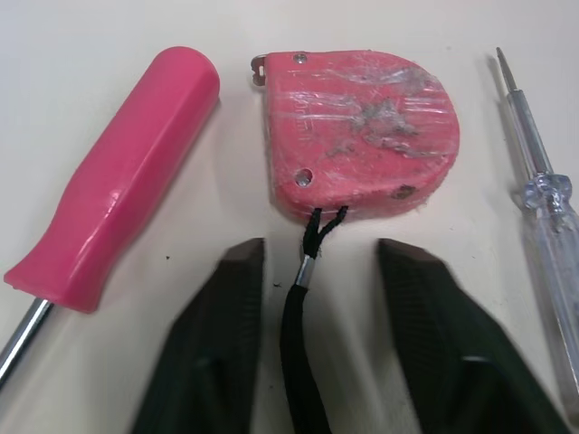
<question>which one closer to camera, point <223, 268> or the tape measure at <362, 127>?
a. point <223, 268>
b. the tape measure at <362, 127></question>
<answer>a</answer>
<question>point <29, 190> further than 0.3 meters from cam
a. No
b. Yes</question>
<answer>a</answer>
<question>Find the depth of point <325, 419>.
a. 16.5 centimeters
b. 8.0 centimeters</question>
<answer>b</answer>
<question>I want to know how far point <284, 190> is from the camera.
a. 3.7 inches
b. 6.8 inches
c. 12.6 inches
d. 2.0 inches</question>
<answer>a</answer>
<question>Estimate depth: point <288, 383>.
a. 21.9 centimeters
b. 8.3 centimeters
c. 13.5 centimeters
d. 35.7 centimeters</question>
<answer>b</answer>
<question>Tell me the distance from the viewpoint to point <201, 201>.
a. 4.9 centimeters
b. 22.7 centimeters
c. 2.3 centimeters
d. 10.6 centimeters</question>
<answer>d</answer>
